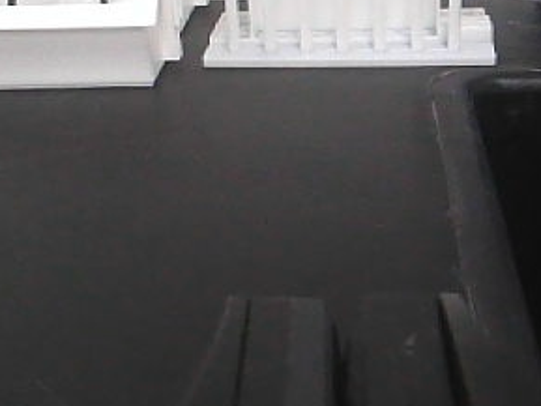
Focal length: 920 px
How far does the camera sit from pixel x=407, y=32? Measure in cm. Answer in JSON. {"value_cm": 68.9}
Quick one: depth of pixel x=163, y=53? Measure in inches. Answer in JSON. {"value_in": 26.9}
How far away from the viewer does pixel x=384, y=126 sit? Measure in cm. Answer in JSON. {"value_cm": 58.4}
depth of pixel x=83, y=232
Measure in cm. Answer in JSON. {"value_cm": 49.6}
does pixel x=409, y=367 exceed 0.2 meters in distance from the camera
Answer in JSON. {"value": false}
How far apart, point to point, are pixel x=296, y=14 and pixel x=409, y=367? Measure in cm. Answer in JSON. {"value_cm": 61.7}
